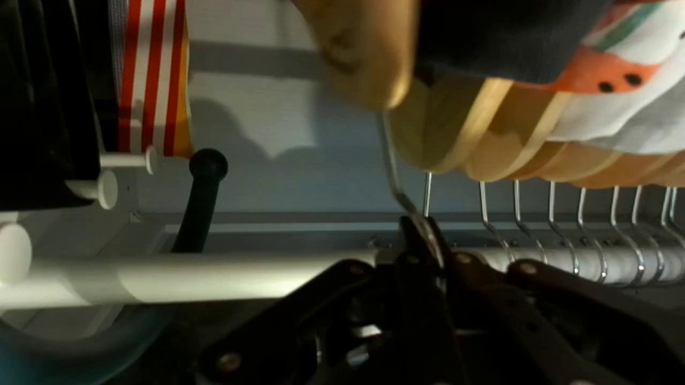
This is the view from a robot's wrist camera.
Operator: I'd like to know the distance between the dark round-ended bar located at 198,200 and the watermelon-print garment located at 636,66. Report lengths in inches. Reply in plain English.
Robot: The actual distance between the dark round-ended bar located at 198,200 and the watermelon-print garment located at 636,66 is close to 10.5 in.
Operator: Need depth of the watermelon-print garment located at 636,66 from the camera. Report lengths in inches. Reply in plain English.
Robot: The watermelon-print garment located at 636,66 lies at roughly 5.3 in from the camera.
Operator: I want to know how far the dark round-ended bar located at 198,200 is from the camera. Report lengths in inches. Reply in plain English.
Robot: The dark round-ended bar located at 198,200 lies at roughly 11.5 in from the camera.
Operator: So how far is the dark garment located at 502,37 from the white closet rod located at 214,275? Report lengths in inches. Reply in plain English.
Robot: The segment joining the dark garment located at 502,37 and the white closet rod located at 214,275 has a length of 6.6 in.
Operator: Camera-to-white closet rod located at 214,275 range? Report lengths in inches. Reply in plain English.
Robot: Along the camera's viewing axis, the white closet rod located at 214,275 is 8.0 in out.
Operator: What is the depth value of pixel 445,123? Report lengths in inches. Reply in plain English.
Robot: From the look of it, pixel 445,123 is 7.1 in from the camera.
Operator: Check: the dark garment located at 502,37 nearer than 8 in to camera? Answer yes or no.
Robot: Yes
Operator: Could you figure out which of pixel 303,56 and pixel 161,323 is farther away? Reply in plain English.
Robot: Looking at pixel 303,56 and pixel 161,323, the one further back is pixel 303,56.
